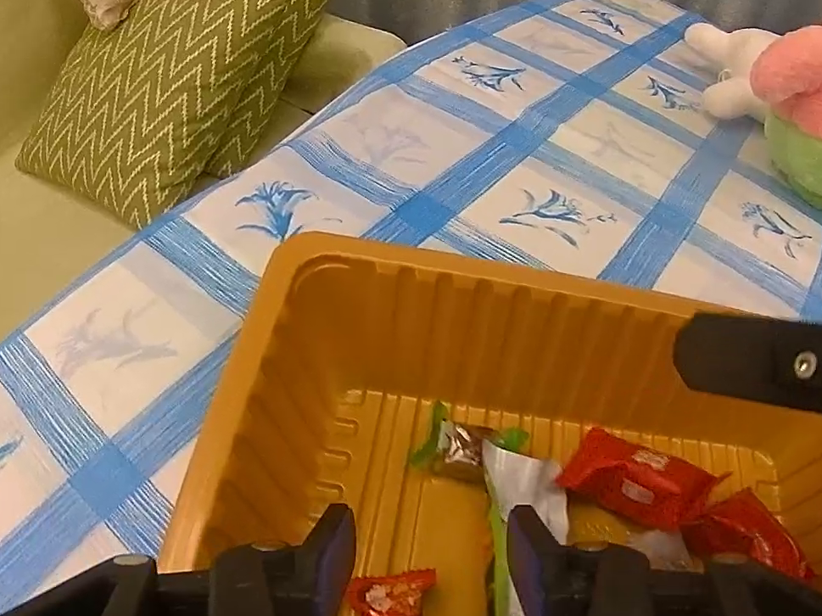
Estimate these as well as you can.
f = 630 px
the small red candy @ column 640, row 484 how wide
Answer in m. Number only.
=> 0.029
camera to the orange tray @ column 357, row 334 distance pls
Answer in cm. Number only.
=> 26.7
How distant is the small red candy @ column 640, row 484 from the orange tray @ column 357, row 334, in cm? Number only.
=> 13.2
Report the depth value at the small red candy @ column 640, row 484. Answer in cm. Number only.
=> 23.9
